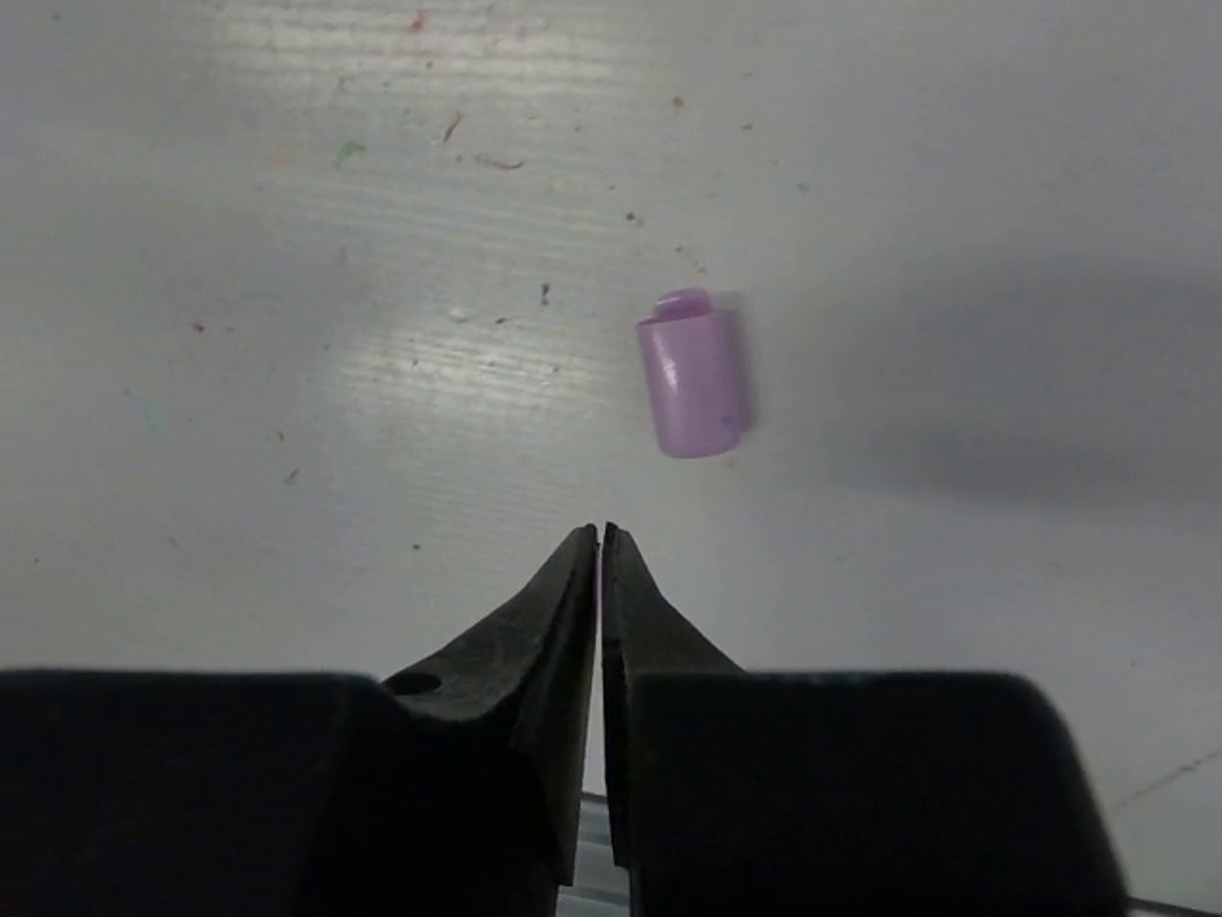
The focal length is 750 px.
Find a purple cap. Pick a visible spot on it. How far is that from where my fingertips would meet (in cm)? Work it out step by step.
Where the fingertips would meet: pixel (599, 548), depth: about 14.9 cm
Purple cap: pixel (690, 373), depth: about 20.4 cm
Ahead = object depth - fingertip depth = 20.4 - 14.9 = 5.5 cm
Right of the fingertips: about 2.3 cm
Down from the fingertips: about -4.1 cm
Distance = sqrt(ahead^2 + right^2 + down^2) = sqrt(5.5^2 + 2.3^2 + (-4.1)^2) = 7.2 cm
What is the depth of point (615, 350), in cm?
22.2
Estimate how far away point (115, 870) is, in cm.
2.9
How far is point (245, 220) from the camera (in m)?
0.226
